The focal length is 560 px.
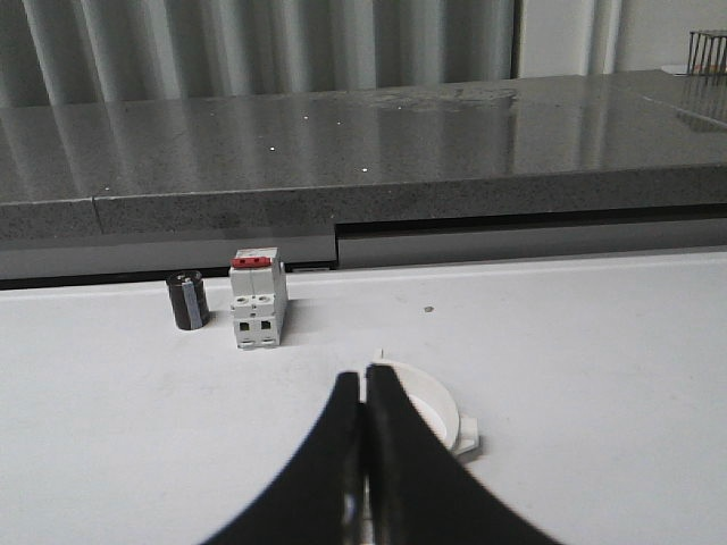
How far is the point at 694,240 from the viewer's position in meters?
0.579

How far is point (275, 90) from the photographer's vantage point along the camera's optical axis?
110.5cm

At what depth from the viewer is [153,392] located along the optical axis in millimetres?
419

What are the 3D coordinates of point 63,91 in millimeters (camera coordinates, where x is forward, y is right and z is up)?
(1086, -571, 323)

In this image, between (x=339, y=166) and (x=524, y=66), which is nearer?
(x=339, y=166)

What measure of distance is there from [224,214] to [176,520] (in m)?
0.301

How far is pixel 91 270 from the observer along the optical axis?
58.6 centimetres

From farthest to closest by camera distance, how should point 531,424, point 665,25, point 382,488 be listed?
point 665,25 > point 531,424 > point 382,488

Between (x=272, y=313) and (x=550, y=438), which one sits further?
(x=272, y=313)

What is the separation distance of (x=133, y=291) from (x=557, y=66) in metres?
0.883

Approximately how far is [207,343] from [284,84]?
2.413 ft

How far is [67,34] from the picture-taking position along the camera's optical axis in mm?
1056

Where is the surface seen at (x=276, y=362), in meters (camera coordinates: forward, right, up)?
(0.443, -0.066, -0.082)

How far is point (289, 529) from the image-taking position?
0.063 meters

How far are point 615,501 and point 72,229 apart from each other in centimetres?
51.4

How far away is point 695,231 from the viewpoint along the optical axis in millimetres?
574

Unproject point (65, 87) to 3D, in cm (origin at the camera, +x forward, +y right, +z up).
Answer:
(108.7, -56.7, 33.0)

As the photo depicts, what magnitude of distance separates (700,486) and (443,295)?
0.252 m

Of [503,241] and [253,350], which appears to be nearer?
[253,350]

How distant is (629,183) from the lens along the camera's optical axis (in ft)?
1.751

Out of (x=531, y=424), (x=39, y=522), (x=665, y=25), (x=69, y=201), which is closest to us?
(x=39, y=522)

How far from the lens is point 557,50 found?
105.9 centimetres

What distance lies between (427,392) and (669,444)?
0.150 metres
